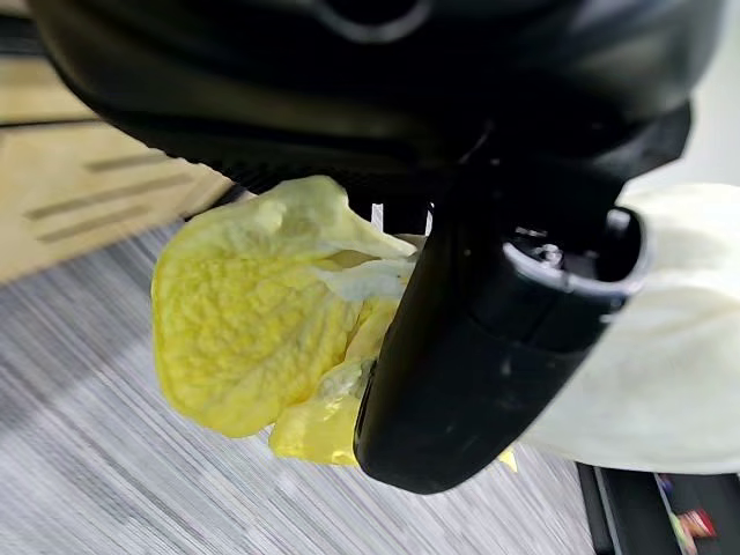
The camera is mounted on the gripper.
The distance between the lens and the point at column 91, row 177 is 447 mm.
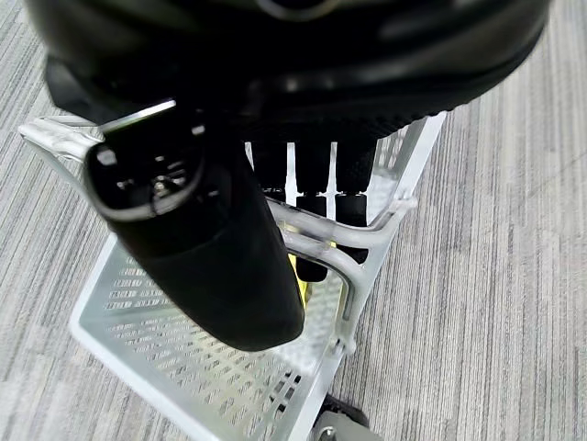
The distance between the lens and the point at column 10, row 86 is 767 mm.
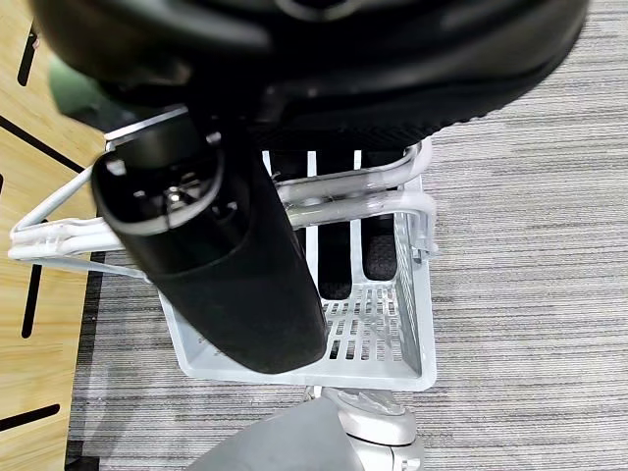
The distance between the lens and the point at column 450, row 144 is 678 mm.
